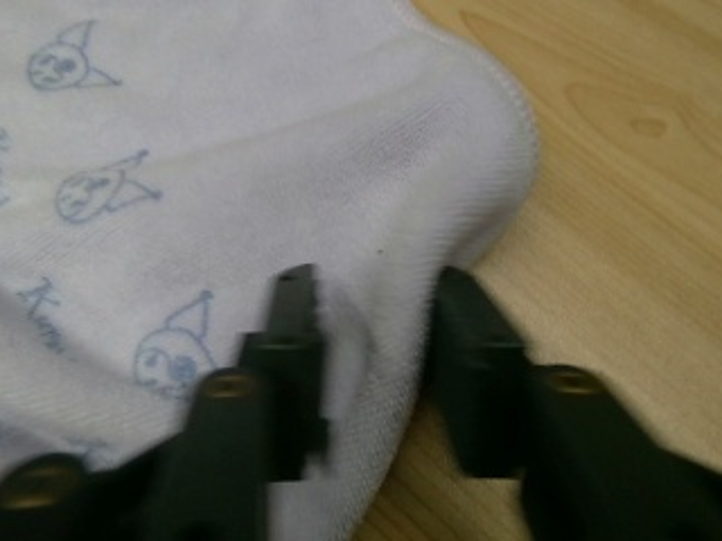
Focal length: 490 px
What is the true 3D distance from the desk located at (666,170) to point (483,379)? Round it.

About 10cm.

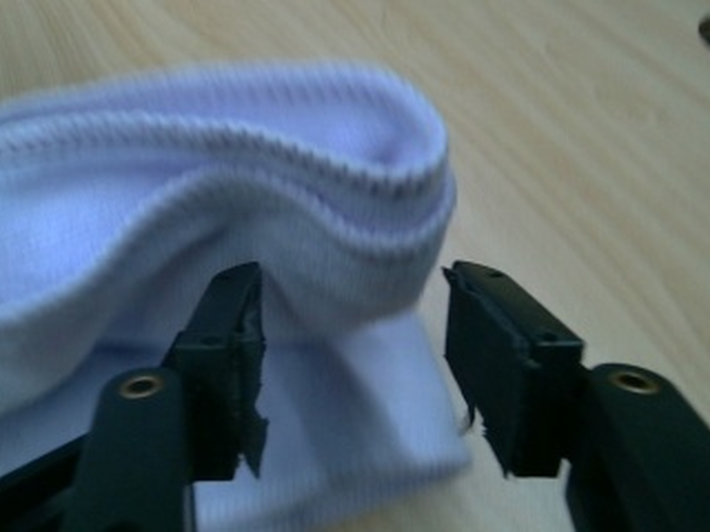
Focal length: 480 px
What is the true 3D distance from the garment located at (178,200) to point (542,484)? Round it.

About 14cm.

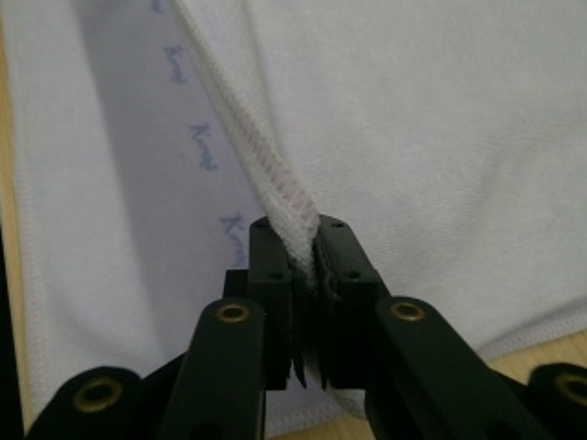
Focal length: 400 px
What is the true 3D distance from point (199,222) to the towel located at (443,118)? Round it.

About 14cm.

